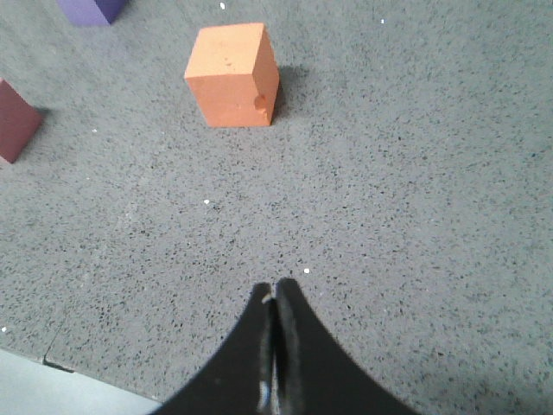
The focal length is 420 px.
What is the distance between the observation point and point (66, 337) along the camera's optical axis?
0.318m

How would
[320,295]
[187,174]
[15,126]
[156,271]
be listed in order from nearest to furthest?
[320,295]
[156,271]
[187,174]
[15,126]

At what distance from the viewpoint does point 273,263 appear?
0.311 metres

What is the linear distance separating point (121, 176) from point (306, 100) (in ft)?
0.598

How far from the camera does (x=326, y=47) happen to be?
1.372ft

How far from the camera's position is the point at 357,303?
0.282 meters

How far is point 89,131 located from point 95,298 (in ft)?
0.599

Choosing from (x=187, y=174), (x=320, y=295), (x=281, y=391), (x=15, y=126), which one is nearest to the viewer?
(x=281, y=391)

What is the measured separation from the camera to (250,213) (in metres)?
0.339

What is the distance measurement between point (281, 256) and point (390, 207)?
0.288 feet

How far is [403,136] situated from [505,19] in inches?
6.13

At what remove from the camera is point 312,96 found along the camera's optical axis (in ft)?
1.276

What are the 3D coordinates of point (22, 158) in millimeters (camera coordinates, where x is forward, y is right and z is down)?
(432, -252, -39)

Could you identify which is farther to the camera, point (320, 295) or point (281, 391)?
point (320, 295)

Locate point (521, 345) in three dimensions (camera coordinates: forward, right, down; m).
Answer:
(0.249, 0.143, 0.086)

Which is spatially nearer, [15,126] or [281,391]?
[281,391]

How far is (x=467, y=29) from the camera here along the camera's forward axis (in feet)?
1.272

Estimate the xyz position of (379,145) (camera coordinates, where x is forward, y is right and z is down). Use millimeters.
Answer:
(344, 86, -42)

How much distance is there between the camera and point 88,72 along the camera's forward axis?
483 mm

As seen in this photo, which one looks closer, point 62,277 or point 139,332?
point 139,332

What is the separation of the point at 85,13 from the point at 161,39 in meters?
0.112

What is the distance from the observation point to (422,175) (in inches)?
12.63

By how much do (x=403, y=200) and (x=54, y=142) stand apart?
0.346 meters
